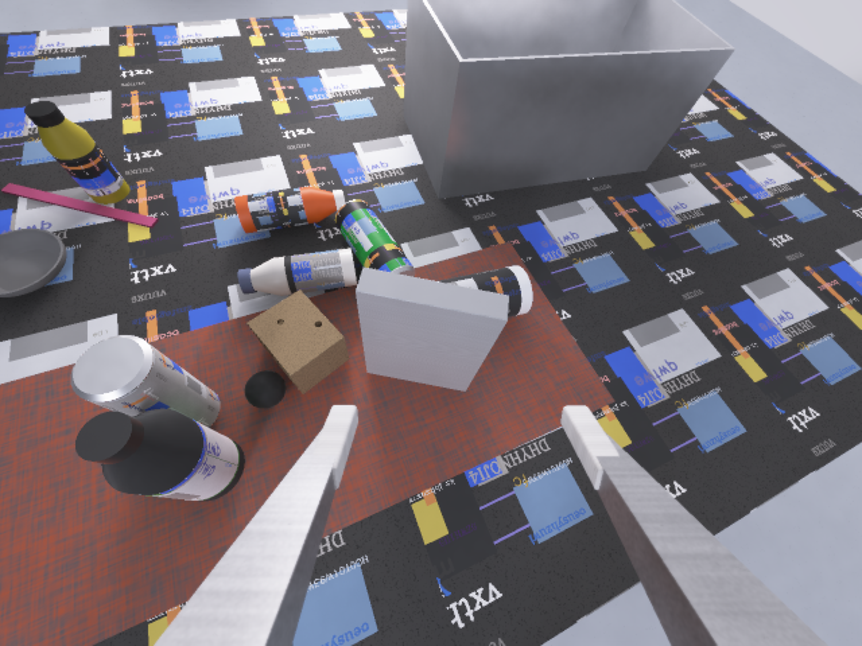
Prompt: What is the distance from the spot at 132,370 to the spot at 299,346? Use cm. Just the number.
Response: 13.3

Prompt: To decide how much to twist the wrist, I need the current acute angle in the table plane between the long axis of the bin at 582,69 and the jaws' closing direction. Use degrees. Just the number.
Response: 17

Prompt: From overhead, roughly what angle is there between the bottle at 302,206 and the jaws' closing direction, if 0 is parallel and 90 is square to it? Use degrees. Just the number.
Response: 18

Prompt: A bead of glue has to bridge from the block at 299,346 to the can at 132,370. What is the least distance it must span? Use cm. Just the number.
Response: 6.7

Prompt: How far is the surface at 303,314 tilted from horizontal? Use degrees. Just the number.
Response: 0

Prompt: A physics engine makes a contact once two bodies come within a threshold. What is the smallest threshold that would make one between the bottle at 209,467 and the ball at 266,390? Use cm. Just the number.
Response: 3.6

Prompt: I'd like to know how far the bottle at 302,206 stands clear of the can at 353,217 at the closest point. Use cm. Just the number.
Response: 1.6

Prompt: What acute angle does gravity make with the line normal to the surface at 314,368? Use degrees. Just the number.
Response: 89

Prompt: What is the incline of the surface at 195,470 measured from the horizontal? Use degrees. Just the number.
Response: 90

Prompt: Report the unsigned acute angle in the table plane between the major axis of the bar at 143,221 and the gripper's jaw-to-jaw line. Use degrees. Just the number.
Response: 12

